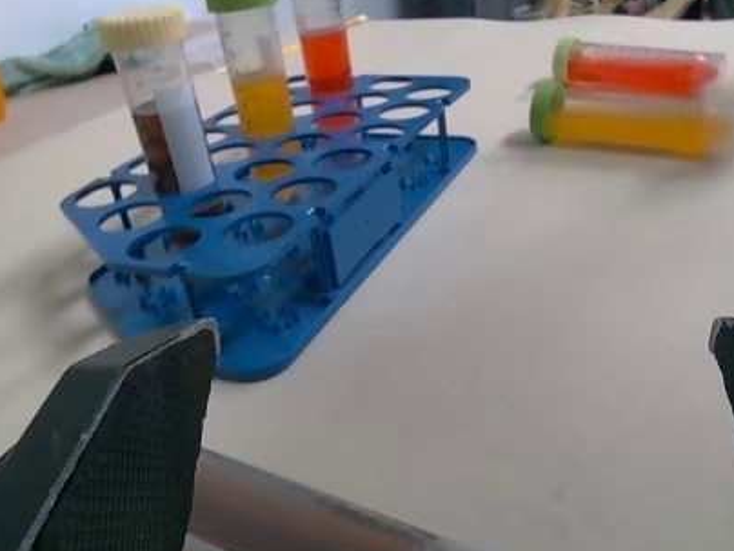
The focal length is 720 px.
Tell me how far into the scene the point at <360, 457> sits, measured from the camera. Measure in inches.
9.3 inches
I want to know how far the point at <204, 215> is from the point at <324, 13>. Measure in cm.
16.0 centimetres
